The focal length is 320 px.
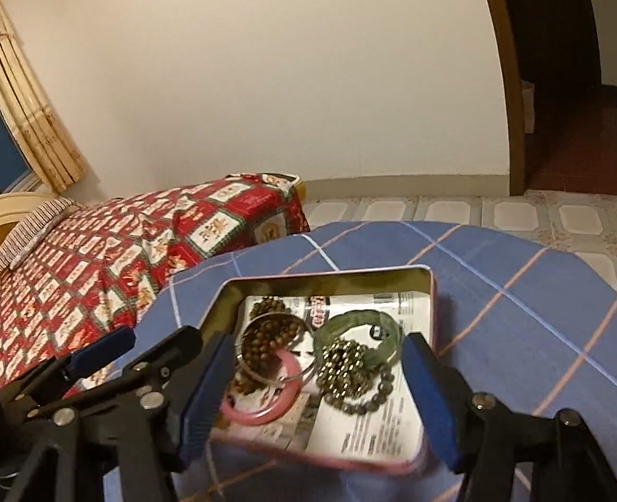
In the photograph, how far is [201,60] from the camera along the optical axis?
4.442 feet

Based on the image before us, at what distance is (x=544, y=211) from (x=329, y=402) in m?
1.291

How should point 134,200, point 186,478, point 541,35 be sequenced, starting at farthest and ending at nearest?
point 541,35 > point 134,200 > point 186,478

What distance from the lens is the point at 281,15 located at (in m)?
1.067

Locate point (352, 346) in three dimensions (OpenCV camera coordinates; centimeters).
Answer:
(3.2, 6.9, 22.3)

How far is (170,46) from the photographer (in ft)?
4.386

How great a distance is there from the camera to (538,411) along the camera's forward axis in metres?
0.151

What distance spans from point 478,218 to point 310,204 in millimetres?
880

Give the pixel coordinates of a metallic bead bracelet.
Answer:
[348,365]

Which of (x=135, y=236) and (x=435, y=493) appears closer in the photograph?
(x=435, y=493)

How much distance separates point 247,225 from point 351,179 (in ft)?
3.636

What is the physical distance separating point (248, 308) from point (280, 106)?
130.9 centimetres

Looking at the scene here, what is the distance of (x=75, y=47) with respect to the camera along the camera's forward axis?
4.934 feet

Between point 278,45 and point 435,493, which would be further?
point 278,45

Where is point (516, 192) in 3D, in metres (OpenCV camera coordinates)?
(0.917, -0.263, 1.185)

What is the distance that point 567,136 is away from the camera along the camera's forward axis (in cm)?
137.6

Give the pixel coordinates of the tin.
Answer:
[429,318]

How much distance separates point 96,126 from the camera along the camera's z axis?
72.54 inches

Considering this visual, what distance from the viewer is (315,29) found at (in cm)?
106.7
